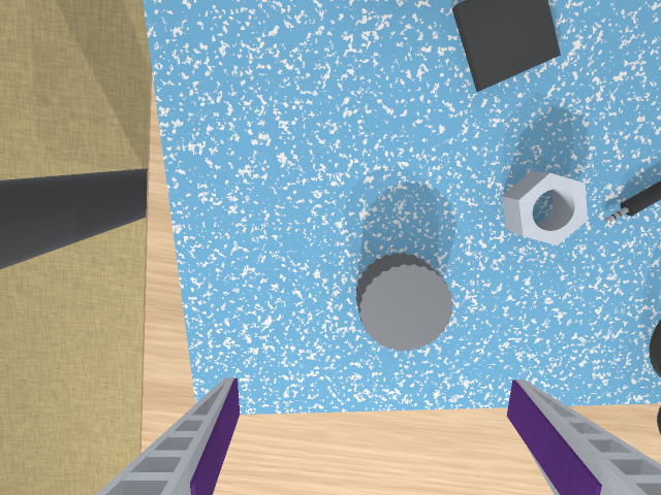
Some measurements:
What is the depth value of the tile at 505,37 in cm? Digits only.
19.6
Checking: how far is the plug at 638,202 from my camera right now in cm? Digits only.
21.8
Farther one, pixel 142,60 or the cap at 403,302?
pixel 142,60
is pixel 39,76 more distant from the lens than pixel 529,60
Yes
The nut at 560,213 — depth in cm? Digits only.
21.9
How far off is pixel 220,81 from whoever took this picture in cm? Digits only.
20.5
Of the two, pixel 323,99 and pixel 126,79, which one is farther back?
pixel 126,79
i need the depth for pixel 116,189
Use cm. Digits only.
52.5
